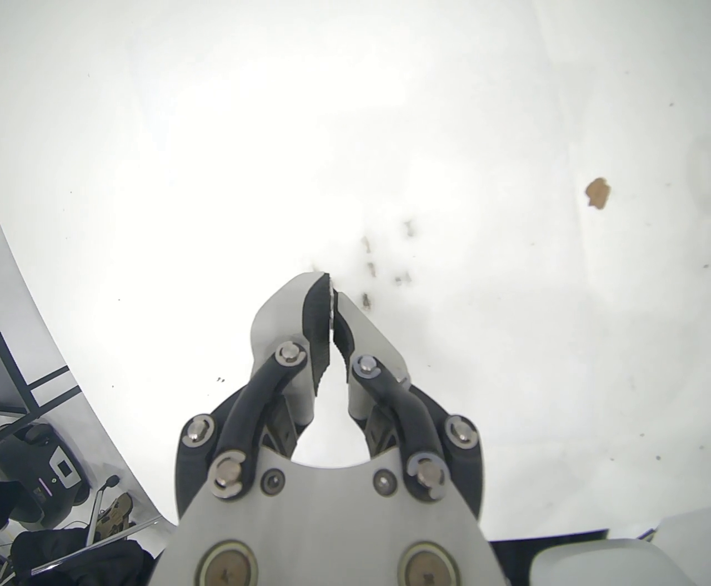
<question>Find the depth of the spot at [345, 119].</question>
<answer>~5.2 inches.</answer>
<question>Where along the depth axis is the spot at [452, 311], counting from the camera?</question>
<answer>~5.8 inches.</answer>
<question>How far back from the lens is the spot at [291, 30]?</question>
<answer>~4.9 inches.</answer>
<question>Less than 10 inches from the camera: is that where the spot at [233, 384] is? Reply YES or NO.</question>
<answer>YES.</answer>
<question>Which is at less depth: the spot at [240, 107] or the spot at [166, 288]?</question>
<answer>The spot at [240, 107].</answer>
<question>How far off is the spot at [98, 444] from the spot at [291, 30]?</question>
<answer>~77.3 inches.</answer>
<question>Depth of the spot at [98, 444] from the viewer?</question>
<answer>~52.0 inches.</answer>
